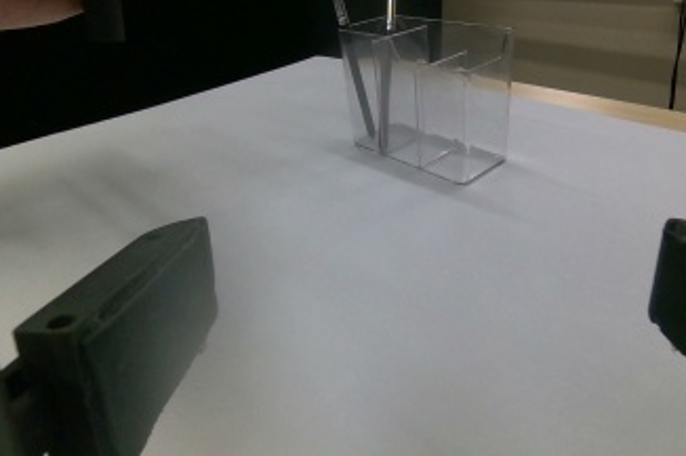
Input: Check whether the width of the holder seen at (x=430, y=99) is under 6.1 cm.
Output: Nope
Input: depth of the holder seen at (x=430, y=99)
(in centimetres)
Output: 31.4 cm
